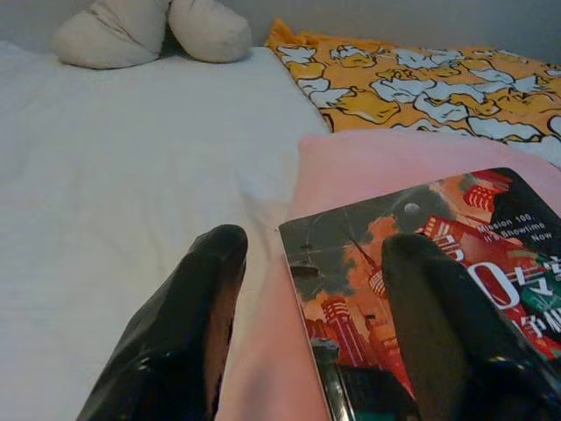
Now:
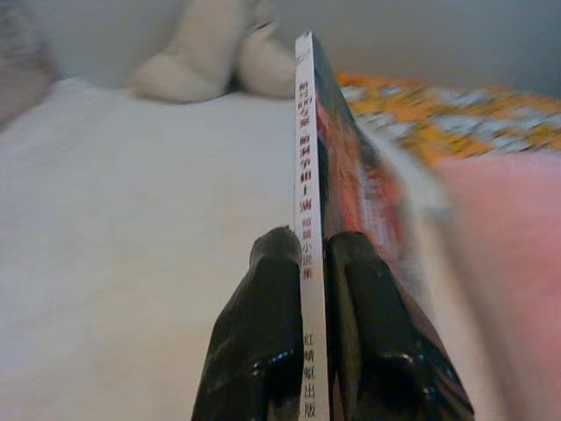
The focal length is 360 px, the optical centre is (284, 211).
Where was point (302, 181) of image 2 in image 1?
moved
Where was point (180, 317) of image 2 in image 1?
out of view
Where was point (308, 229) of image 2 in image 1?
moved
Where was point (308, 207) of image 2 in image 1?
moved
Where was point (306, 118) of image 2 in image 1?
moved
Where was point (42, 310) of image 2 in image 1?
out of view
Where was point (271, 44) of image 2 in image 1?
[200, 2]
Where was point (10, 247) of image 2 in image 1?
out of view
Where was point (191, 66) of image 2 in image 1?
[110, 28]
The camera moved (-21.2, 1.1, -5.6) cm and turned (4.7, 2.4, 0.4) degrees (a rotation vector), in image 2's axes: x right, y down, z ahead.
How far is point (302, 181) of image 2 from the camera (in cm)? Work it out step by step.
In image 1: it moved, so can't triangulate
Depth by eye ≈ 10.2 cm
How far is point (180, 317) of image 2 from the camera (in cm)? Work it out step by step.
In image 1: out of view, so can't triangulate
Depth by eye ≈ 33.7 cm
